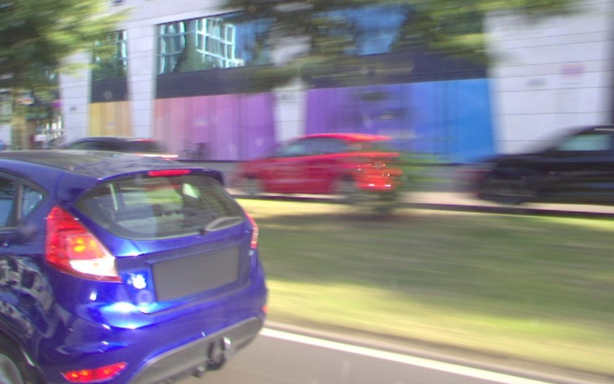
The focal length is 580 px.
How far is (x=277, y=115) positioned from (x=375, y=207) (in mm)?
17760

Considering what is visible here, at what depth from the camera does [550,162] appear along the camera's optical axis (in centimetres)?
970

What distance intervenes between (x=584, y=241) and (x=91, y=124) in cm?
3062

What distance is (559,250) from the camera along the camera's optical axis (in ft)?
23.1

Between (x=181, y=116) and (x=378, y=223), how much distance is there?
22193mm

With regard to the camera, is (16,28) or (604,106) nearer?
(16,28)

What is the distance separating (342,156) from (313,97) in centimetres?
1365

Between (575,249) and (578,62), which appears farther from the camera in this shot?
(578,62)

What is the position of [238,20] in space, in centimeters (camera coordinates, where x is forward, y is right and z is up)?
(999, -121, 289)

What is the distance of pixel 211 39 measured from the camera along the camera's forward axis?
27.8m

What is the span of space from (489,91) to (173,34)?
645 inches

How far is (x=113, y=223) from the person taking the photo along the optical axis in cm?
264

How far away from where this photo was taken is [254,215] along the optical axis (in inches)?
125

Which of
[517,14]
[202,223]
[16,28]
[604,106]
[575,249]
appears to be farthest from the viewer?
[604,106]

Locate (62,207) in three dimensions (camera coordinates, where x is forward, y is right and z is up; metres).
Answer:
(3.08, -1.28, -0.08)

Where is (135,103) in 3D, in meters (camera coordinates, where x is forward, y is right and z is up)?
(30.97, -9.16, 4.58)

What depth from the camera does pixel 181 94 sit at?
29.4m

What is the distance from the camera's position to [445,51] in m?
8.55

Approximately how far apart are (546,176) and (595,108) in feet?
36.7

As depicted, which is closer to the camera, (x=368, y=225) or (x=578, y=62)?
(x=368, y=225)

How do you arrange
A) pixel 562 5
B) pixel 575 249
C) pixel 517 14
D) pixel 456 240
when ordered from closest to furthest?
pixel 575 249 < pixel 456 240 < pixel 562 5 < pixel 517 14

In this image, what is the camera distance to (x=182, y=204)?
288 centimetres

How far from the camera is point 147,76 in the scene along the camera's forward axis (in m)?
30.3
